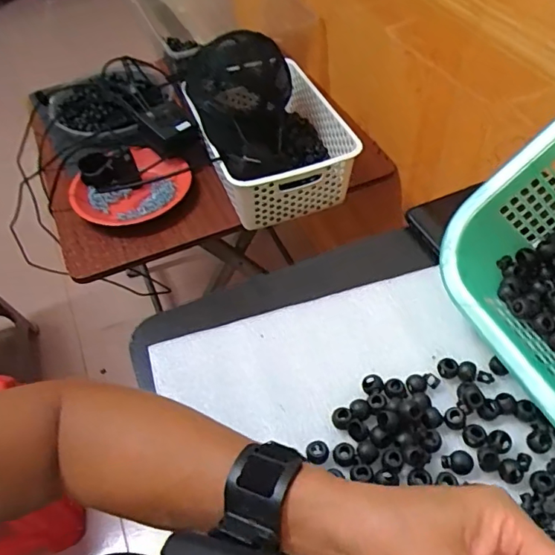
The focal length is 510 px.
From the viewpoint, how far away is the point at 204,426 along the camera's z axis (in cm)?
33.2

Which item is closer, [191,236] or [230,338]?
[230,338]

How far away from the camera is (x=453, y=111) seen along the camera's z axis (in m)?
0.783

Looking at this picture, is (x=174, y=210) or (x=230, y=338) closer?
(x=230, y=338)

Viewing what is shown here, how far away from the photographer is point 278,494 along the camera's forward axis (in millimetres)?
278

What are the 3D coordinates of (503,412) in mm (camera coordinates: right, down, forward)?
(164, 98, 371)

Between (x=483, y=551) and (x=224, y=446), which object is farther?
(x=224, y=446)

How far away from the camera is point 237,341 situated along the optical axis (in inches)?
17.03

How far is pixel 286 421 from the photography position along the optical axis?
14.96 inches

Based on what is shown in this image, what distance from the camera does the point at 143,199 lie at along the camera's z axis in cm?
88.6

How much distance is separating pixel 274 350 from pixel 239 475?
14.6 centimetres

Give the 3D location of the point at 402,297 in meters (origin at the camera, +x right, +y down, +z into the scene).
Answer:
(0.110, 0.017, 0.451)

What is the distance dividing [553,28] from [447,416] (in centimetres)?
44.5

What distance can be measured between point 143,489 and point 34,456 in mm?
75

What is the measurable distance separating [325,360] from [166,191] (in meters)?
0.572

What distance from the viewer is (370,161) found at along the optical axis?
91.4 cm

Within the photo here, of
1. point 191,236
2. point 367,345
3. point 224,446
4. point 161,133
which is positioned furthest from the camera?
point 161,133

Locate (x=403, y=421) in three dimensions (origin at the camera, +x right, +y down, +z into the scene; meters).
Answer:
(0.087, 0.100, 0.355)

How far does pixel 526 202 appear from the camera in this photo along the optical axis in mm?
403

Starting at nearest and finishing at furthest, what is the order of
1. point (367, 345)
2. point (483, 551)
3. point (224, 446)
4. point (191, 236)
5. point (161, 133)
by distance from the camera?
point (483, 551) < point (224, 446) < point (367, 345) < point (191, 236) < point (161, 133)

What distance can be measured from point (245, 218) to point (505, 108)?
1.402 ft

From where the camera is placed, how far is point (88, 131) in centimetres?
100.0

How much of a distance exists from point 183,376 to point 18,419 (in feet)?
0.399
